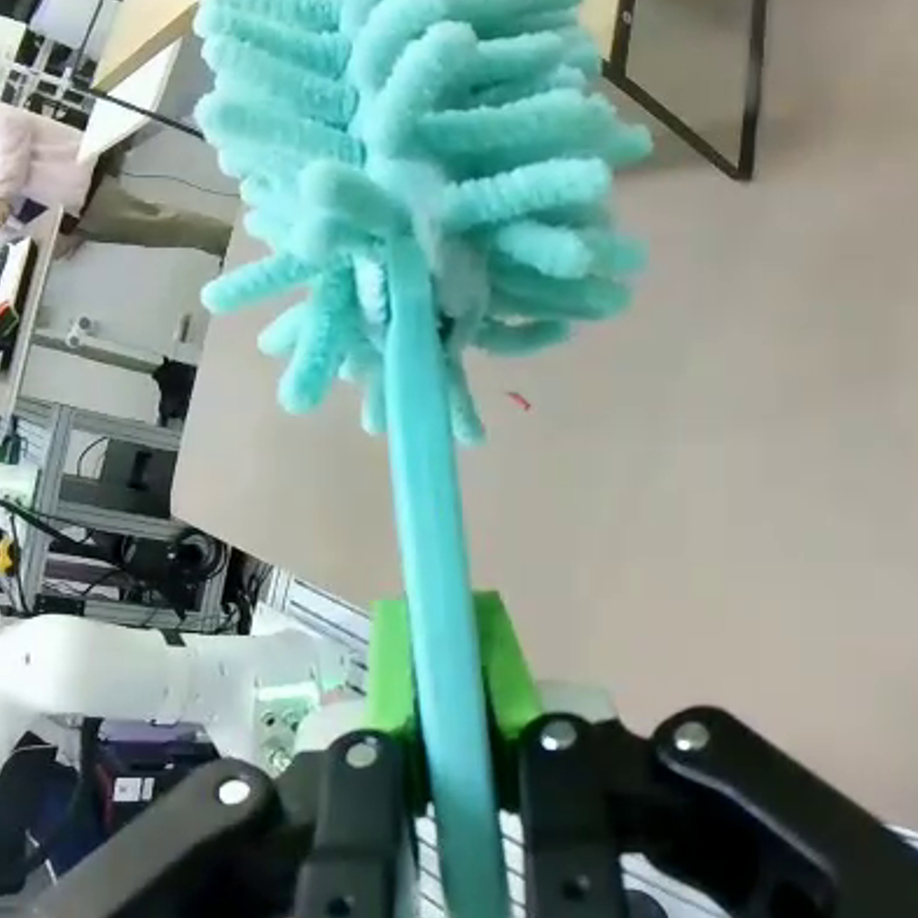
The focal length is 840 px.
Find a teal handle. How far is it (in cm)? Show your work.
Location: (416, 409)
Edges: (405, 589), (468, 581)
Span in pixels = √((468 - 405)² + (589 - 581)²) = 64 px
True span ≈ 1.0 cm
Distance from the camera = focal length · true span / span in pixels = 840 · 1.0 / 64 = 13.1 cm
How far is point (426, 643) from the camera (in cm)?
12.7
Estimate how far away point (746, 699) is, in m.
0.47
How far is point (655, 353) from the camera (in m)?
0.58
